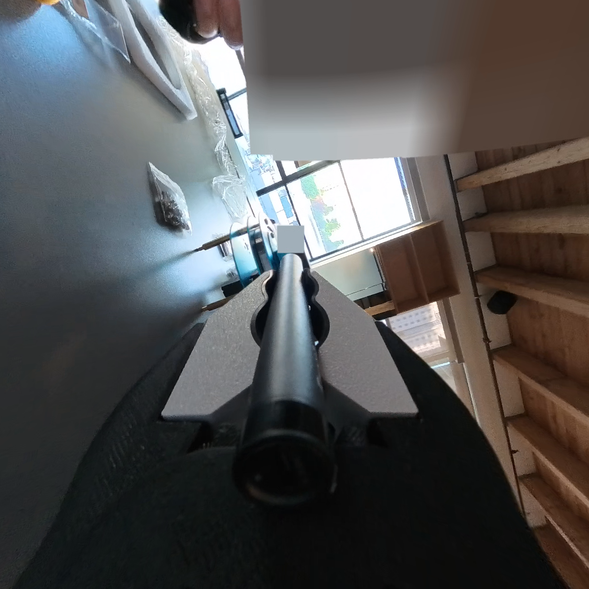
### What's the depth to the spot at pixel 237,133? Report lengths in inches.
The distance between the lens and the spot at pixel 237,133 is 93.7 inches.

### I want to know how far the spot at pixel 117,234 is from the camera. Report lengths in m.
Relative to the camera, the spot at pixel 117,234 sits at a depth of 0.156 metres.

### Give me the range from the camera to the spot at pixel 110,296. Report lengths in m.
The spot at pixel 110,296 sits 0.135 metres from the camera.

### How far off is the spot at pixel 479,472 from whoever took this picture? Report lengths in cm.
Seen from the camera, the spot at pixel 479,472 lies at a depth of 5.2 centimetres.

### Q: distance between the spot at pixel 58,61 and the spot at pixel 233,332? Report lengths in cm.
The distance from the spot at pixel 58,61 to the spot at pixel 233,332 is 21.8 centimetres.

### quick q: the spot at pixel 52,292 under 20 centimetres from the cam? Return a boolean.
True

